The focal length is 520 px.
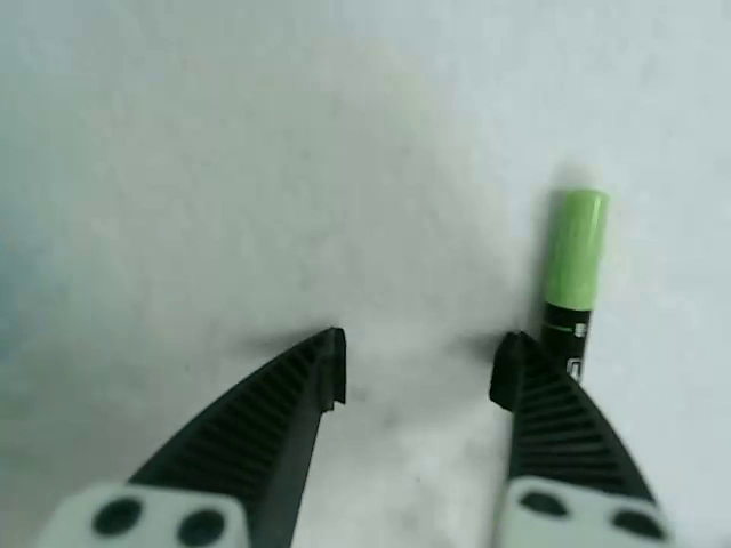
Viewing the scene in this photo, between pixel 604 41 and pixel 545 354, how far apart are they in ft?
0.246

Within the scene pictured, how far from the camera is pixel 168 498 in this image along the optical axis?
76mm

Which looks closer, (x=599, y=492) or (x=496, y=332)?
(x=599, y=492)

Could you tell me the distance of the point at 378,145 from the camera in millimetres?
126

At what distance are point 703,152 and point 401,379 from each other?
9.7 centimetres

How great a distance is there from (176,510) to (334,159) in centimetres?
8.3

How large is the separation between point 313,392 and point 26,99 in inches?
3.70

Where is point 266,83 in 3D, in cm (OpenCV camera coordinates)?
(-2.1, -4.2, 12.0)

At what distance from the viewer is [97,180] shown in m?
0.126

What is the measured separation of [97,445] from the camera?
0.145 meters

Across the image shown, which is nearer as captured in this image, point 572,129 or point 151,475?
point 151,475

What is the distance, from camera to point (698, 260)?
0.456 feet

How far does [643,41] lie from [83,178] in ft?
0.451

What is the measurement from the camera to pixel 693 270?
0.458ft

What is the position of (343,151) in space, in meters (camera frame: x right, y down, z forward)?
(-0.004, -0.028, 0.126)

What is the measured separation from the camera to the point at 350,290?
13.8 cm

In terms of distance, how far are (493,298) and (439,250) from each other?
0.067ft

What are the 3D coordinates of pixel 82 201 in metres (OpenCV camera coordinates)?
(-0.067, -0.016, 0.127)

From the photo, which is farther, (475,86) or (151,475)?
(475,86)

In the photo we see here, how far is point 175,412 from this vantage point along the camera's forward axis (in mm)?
144

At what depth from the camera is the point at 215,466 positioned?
0.087 meters
